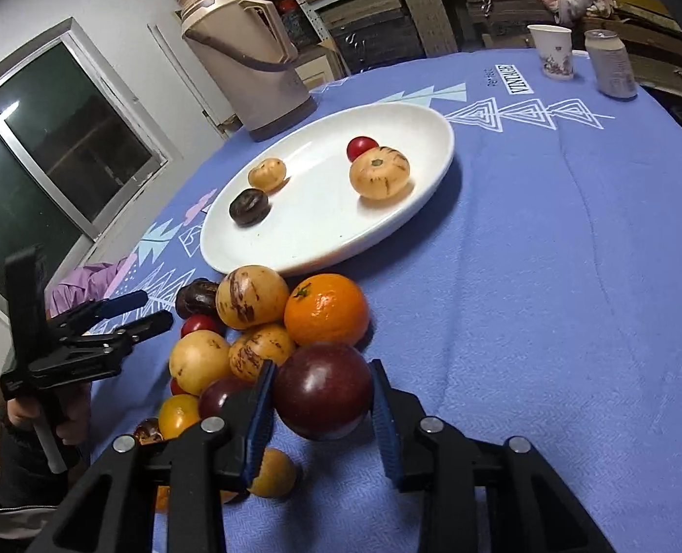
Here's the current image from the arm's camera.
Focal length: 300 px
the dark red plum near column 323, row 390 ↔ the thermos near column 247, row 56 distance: 54.3 centimetres.
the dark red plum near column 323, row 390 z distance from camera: 9.5 centimetres.
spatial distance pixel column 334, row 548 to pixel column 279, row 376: 8.9 centimetres.
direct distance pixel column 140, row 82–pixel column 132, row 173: 49.4 centimetres.
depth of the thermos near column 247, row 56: 39.8 centimetres.
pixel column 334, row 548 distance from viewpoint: 9.3 centimetres.
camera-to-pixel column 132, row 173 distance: 119.3 centimetres.
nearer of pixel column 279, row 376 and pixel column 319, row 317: Pixel column 279, row 376.
